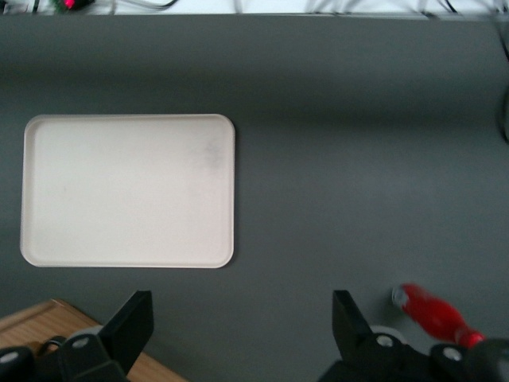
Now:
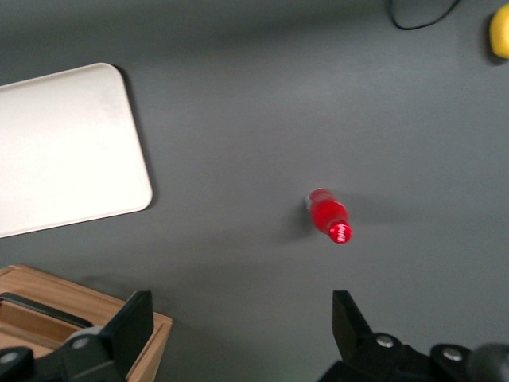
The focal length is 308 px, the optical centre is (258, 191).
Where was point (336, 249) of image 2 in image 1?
hidden
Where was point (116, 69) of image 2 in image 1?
[230, 123]
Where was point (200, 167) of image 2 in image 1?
[289, 235]
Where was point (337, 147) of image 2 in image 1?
[433, 243]
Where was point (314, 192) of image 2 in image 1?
[405, 286]
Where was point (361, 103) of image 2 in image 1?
[463, 204]
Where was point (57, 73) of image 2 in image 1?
[170, 115]
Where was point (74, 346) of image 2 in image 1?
on the gripper
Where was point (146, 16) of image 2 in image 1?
[272, 83]
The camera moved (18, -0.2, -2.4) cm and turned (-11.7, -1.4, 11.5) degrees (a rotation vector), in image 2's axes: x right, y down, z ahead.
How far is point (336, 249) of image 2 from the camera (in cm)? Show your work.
In image 1: hidden, so can't triangulate
Depth ≈ 58.9 cm
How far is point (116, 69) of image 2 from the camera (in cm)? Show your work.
In image 1: (230, 123)
Lens distortion: small
With the camera's turn undone = (230, 123) rotated by (11.7, 1.4, -11.5) degrees = (216, 61)
Parallax in x = 216 - 116 = 100 px
Pixels from centre = 216 - 258 = -42 px
Depth = (focal length · move right - pixels from centre · move ahead) / parallax = (308 · 18 - (-42) · (-2.4)) / 100 = (5544 - 100.8) / 100 = 5443.2 / 100 = 54.4 cm
